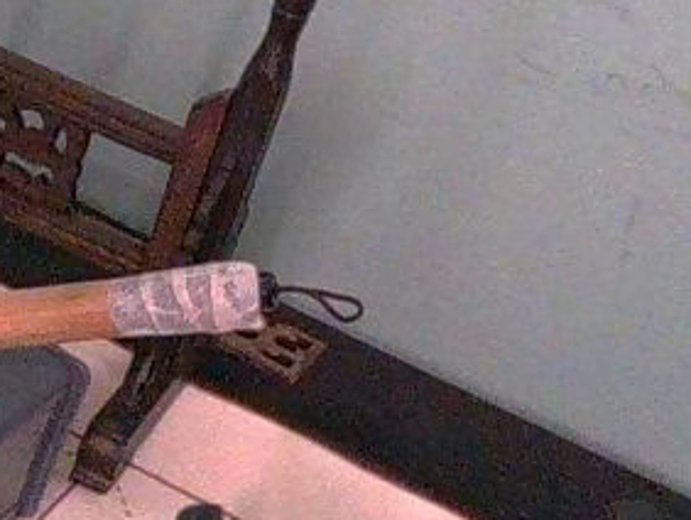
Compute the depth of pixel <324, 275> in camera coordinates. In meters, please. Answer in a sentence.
From where the picture was taken, pixel <324, 275> is about 0.452 m away.
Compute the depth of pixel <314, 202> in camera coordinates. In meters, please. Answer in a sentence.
From where the picture was taken, pixel <314, 202> is about 0.439 m away.
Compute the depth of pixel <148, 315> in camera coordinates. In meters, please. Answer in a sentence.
From where the picture was taken, pixel <148, 315> is about 0.196 m away.
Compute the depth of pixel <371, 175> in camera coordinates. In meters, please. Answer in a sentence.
From where the picture was taken, pixel <371, 175> is about 0.426 m away.
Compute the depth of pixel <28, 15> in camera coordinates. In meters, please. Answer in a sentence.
From where the picture was taken, pixel <28, 15> is about 0.447 m away.
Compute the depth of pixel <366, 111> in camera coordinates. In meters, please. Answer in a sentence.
From where the picture was taken, pixel <366, 111> is about 0.415 m away.
